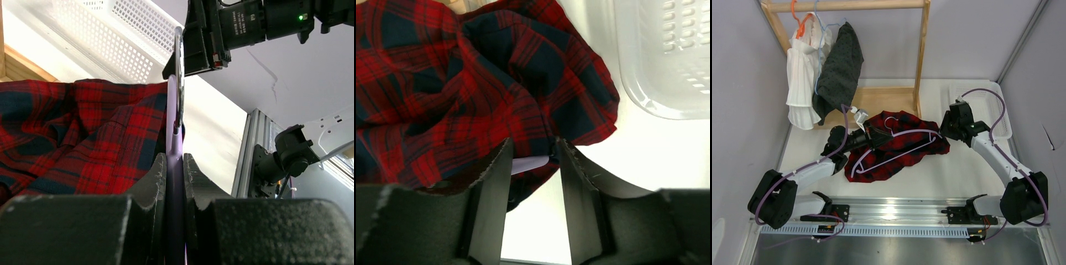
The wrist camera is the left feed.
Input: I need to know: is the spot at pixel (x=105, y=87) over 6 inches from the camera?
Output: yep
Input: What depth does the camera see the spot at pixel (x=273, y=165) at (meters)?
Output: 0.503 meters
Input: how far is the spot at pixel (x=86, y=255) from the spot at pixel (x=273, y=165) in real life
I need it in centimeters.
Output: 53.2 centimeters
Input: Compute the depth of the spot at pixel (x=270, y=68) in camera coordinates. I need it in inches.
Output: 27.1 inches
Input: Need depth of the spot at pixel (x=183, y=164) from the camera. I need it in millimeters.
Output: 123 millimeters
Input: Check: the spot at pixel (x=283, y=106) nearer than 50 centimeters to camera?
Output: nope
